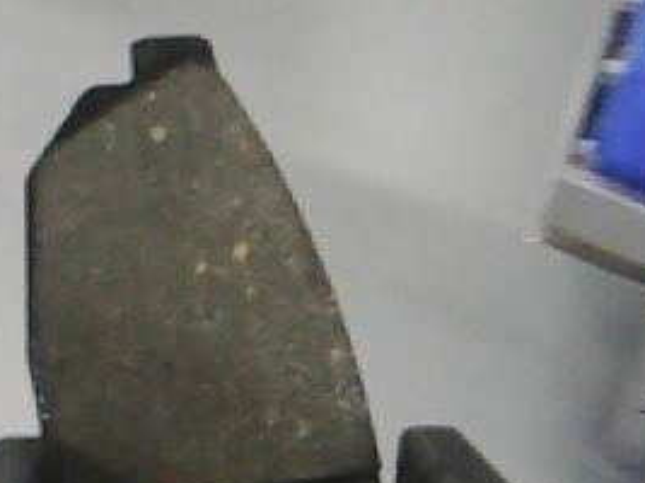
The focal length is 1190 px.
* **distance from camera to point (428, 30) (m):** 1.92
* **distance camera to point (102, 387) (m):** 0.11
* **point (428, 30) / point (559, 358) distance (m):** 0.67
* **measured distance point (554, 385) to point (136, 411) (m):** 1.37
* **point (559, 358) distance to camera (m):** 1.47
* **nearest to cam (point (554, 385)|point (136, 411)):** point (136, 411)
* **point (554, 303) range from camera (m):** 1.53
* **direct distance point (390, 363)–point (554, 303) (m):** 0.24
